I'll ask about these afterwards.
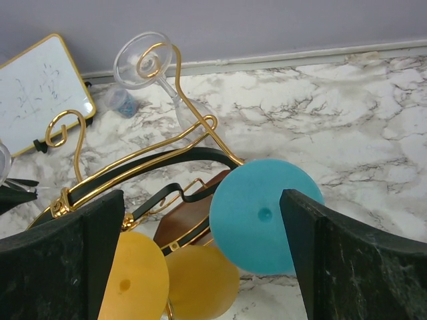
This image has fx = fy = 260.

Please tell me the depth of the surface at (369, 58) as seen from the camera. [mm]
around 463 mm
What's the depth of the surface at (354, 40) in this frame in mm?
around 476 mm
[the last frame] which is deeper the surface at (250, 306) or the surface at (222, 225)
the surface at (250, 306)
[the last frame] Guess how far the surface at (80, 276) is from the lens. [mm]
around 97 mm
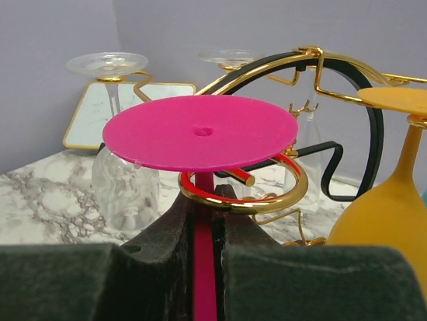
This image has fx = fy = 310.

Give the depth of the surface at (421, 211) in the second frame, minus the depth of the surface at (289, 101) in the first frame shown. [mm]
-291 mm
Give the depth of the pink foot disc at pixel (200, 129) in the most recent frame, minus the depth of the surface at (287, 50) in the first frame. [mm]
-405 mm
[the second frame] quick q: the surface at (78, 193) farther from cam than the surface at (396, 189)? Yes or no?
yes
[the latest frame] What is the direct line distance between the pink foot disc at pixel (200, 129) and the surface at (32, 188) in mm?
around 611 mm
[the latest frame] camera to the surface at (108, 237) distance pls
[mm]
around 482 mm
